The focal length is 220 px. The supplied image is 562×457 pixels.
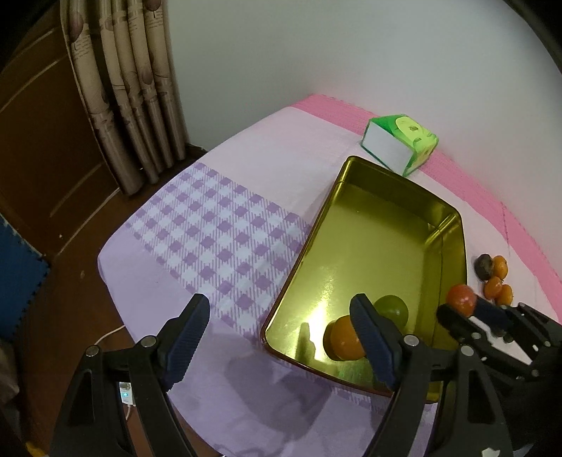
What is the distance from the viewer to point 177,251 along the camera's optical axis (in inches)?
8.41

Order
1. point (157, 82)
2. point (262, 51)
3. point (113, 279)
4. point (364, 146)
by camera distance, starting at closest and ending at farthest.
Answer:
point (113, 279) < point (364, 146) < point (262, 51) < point (157, 82)

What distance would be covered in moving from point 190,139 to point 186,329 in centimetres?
112.3

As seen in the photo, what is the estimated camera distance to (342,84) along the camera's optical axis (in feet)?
1.439

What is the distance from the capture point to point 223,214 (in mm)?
244

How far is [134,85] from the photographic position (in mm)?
567

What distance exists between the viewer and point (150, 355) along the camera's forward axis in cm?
6.0

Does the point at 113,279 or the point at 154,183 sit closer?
the point at 113,279

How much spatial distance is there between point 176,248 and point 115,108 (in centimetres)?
81.2

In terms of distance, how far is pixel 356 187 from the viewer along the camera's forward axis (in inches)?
11.00

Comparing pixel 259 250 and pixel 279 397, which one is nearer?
pixel 279 397

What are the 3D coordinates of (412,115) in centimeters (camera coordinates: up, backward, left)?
(26.7, -39.0, -30.6)

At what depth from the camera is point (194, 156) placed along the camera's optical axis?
104.5 cm

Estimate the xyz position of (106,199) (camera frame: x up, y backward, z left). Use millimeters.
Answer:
(169, -876, 931)

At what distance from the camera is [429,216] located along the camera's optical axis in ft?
0.820

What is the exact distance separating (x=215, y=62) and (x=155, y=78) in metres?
0.310

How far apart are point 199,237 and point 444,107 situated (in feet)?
1.765

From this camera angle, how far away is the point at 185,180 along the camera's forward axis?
0.269 metres

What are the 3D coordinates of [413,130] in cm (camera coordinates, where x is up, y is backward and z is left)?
(17.0, -29.4, -22.6)

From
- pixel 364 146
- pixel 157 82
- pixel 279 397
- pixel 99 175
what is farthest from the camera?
pixel 99 175

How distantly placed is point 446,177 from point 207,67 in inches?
31.71

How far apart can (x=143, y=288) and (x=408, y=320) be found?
0.279m
